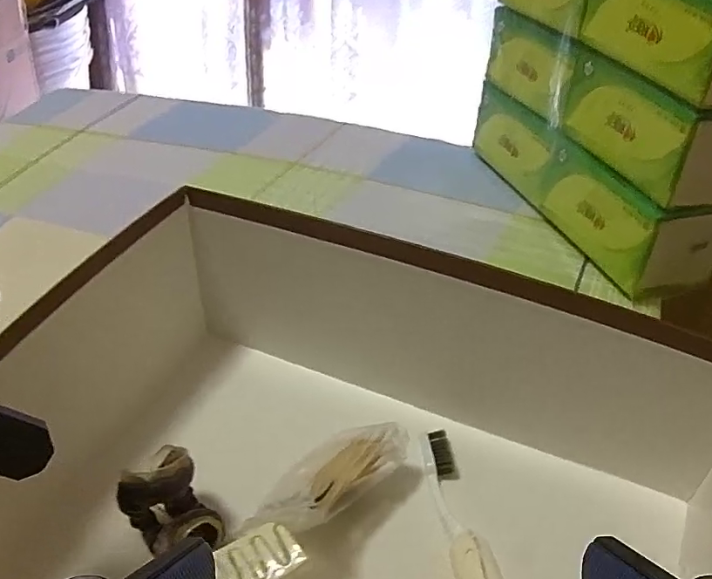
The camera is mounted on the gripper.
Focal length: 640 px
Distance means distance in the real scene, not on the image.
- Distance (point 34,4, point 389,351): 1.424m
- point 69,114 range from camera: 0.741m
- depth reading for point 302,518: 0.284m
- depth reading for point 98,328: 0.331m
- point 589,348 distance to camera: 0.303m
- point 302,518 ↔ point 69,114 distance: 0.653m
